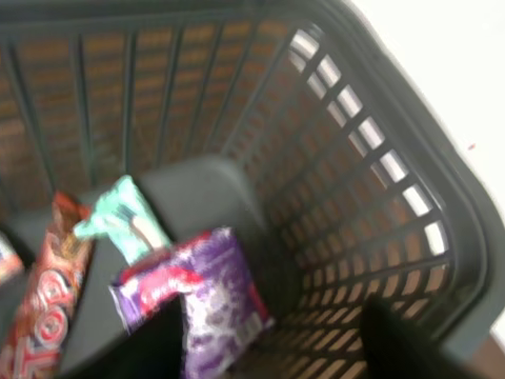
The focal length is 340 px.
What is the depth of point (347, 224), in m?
0.355
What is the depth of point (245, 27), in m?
0.289
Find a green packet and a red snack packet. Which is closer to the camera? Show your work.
Green packet: pixel (121, 220), depth: about 35.3 cm
Red snack packet: pixel (33, 346), depth: about 29.2 cm
Compare the depths: 29.2 < 35.3
Closer to the camera: red snack packet
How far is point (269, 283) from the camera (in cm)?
42.4
